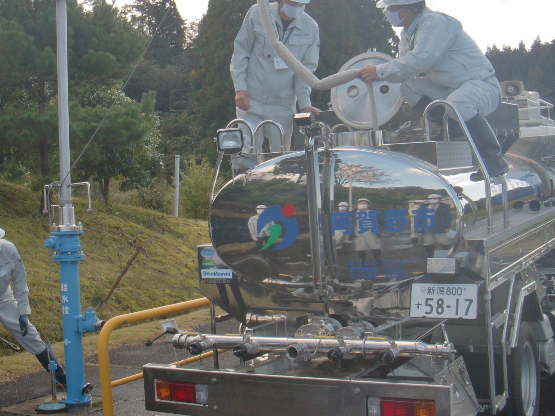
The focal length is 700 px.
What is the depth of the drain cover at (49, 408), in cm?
642.6
